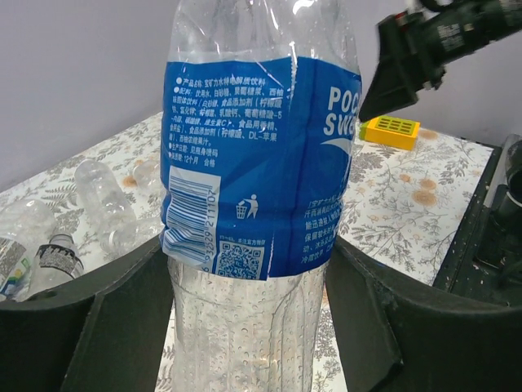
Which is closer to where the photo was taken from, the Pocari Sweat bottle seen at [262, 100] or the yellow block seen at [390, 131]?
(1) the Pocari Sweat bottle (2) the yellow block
(1)
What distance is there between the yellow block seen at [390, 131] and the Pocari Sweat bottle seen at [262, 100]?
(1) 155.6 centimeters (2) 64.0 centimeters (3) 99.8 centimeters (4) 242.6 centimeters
(2)
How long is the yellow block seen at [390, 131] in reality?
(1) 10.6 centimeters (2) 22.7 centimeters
(1)
